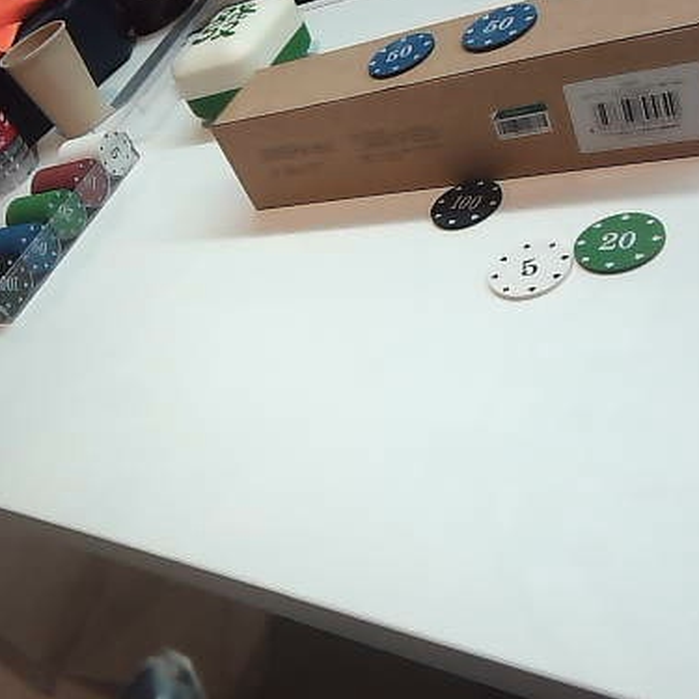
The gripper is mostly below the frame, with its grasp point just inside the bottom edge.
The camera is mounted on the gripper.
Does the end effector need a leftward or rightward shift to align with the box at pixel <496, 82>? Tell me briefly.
Should be right.
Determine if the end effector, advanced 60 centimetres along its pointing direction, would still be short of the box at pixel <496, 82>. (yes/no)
No.
